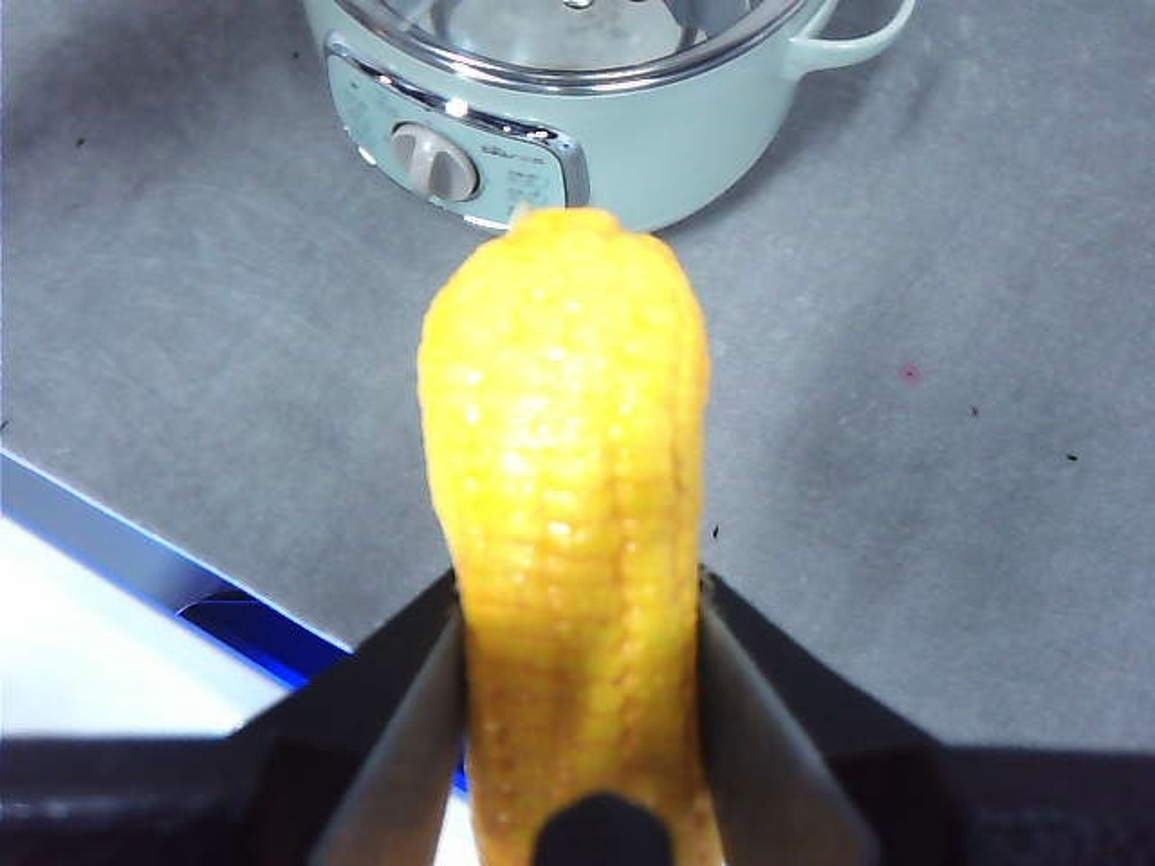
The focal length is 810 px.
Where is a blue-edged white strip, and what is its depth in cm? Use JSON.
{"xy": [157, 617], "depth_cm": 37.5}
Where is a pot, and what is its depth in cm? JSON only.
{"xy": [686, 145], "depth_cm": 35.0}
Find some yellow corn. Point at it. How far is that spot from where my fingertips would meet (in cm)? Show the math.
Where the fingertips would meet: pixel (591, 587), depth ≈ 13.4 cm
Yellow corn: pixel (569, 469), depth ≈ 9.8 cm
Ahead = object depth - fingertip depth = 9.8 - 13.4 = -3.6 cm
Right of the fingertips ≈ -0.3 cm
Down from the fingertips ≈ -2.1 cm
Distance = √(ahead² + right² + down²) = √((-3.6)² + (-0.3)² + (-2.1)²) = 4.2 cm
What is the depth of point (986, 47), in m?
0.48
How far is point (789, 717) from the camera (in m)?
0.09
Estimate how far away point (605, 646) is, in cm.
10.2
